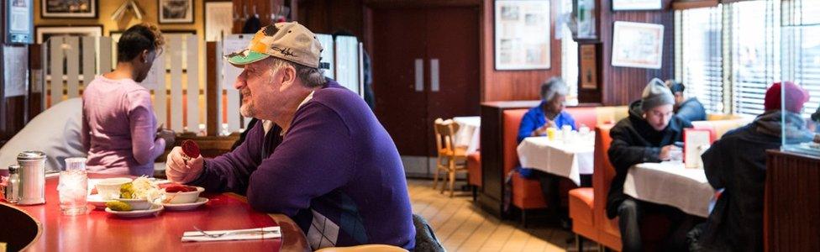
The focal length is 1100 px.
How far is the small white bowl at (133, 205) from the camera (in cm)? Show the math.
Opposite edges: (117, 200), (153, 205)
True size ≈ 10.9 cm
Size in the image = √((153 − 117)² + (205 − 200)²) = 36 px
Depth = focal length × true size / size in the image = 1100 × 10.9 / 36 = 333.1 cm
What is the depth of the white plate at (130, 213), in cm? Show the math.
Opposite edges: (105, 212), (164, 209)
True size ≈ 17.8 cm
Size in the image = √((164 − 105)² + (212 − 209)²) = 59 px
Depth = focal length × true size / size in the image = 1100 × 17.8 / 59 = 331.9 cm
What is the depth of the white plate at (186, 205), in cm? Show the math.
Opposite edges: (164, 209), (210, 201)
True size ≈ 14.4 cm
Size in the image = √((210 − 164)² + (209 − 201)²) = 47 px
Depth = focal length × true size / size in the image = 1100 × 14.4 / 47 = 337.0 cm
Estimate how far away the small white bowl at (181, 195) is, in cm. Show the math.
Opposite edges: (164, 197), (203, 190)
True size ≈ 12.6 cm
Size in the image = √((203 − 164)² + (197 − 190)²) = 40 px
Depth = focal length × true size / size in the image = 1100 × 12.6 / 40 = 346.5 cm
